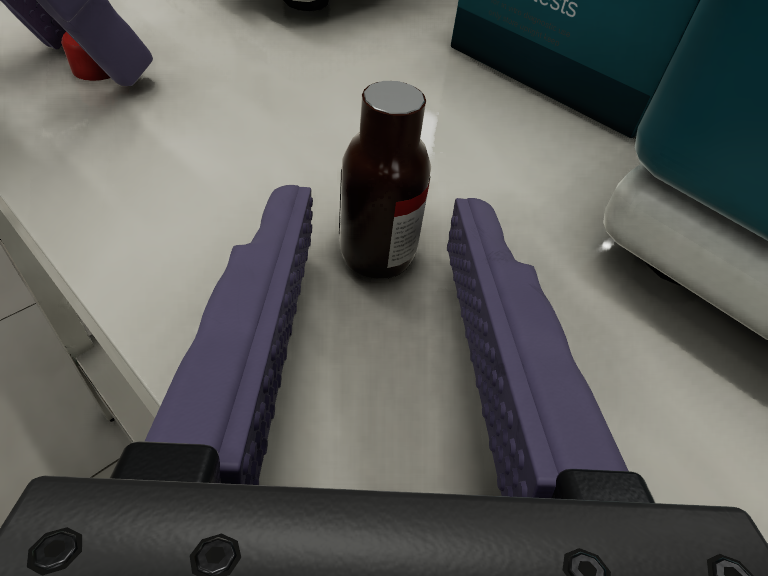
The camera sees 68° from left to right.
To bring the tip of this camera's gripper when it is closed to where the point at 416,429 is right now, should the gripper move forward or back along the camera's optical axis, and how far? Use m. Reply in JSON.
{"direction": "back", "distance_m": 0.025}

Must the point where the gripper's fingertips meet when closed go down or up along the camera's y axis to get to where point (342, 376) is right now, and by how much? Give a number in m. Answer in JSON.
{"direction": "down", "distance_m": 0.044}

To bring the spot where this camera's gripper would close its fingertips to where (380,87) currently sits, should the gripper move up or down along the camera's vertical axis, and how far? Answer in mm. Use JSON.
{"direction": "up", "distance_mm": 30}

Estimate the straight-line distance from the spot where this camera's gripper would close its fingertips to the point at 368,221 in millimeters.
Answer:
12

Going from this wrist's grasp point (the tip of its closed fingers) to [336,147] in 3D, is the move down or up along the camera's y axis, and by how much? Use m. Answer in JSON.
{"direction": "up", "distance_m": 0.033}

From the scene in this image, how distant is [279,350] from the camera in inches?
4.19

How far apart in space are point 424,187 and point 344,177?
2.2cm

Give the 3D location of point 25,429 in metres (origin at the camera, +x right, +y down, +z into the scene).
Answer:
(-0.598, 0.236, 0.942)

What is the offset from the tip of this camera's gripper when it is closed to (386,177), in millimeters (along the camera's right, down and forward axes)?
(1, -8, -22)

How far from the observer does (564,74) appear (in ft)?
0.796

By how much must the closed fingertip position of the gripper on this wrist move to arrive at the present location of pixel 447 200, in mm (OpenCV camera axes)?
(23, -11, 34)

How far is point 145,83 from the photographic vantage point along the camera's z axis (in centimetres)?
23.4

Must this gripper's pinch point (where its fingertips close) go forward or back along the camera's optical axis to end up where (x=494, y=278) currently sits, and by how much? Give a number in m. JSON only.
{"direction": "back", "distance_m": 0.042}

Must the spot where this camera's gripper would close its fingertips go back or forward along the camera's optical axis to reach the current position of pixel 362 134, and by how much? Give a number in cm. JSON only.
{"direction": "back", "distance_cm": 2.3}

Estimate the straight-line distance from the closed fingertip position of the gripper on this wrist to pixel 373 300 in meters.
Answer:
0.025

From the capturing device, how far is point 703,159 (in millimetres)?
141

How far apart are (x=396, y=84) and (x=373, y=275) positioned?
56 millimetres

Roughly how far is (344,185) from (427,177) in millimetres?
23

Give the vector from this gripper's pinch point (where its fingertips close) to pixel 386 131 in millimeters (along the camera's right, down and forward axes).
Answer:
(1, -18, -29)

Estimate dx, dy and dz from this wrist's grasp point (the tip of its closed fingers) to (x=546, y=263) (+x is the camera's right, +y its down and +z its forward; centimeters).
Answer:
(5.4, 1.3, 1.8)
